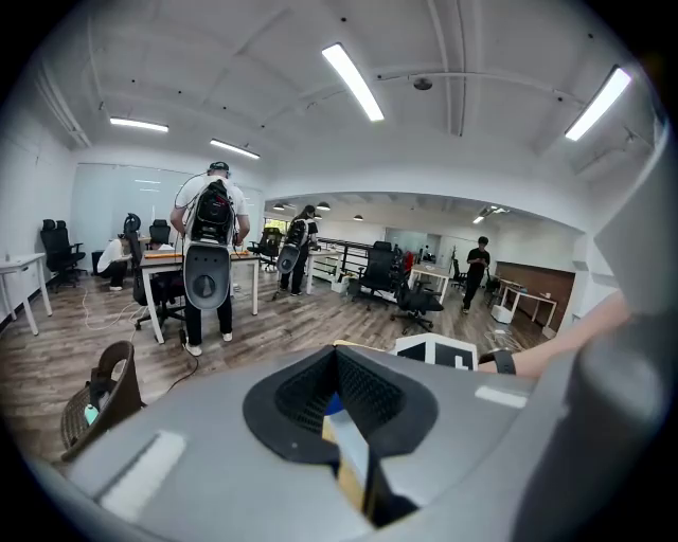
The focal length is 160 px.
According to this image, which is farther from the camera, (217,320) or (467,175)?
(467,175)

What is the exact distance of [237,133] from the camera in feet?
10.148

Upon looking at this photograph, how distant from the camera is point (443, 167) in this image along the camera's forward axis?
7.618ft

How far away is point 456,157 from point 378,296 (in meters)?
3.076

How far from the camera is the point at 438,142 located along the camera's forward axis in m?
2.267

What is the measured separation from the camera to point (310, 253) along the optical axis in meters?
2.955

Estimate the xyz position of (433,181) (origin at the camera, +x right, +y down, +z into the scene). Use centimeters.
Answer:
(180.0, -157.8, 245.2)

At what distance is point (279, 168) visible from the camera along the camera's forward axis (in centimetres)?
466.9

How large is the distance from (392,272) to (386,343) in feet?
4.565

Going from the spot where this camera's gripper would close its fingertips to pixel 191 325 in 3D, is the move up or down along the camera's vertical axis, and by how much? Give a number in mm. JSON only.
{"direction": "down", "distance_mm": 429}

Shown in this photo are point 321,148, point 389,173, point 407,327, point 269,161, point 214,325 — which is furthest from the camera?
point 269,161

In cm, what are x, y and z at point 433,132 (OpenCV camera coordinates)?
(190.6, -261.7, 225.5)

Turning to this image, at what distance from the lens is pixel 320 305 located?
8.359 feet

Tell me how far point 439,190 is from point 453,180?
0.332 metres

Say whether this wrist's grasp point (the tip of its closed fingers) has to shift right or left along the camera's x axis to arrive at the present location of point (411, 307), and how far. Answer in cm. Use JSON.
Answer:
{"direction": "right", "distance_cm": 97.0}

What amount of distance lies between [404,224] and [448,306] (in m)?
2.843

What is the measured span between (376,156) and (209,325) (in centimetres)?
411.4

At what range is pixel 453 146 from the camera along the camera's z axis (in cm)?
213.5

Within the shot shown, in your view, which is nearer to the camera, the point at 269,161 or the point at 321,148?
the point at 321,148

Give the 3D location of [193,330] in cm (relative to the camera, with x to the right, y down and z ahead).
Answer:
(-119.6, 53.6, 103.2)

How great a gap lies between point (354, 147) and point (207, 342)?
172.70 inches

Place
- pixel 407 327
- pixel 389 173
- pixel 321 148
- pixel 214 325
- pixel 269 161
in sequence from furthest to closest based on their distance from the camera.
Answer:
pixel 269 161
pixel 321 148
pixel 389 173
pixel 407 327
pixel 214 325

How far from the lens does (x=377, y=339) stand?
1.782 meters

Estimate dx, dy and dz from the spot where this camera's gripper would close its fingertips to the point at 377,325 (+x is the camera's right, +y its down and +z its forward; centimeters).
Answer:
(57.7, 75.4, 199.6)

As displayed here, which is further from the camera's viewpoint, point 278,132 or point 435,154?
point 278,132

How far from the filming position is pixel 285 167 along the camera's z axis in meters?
4.505

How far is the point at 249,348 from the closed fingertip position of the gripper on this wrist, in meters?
1.622
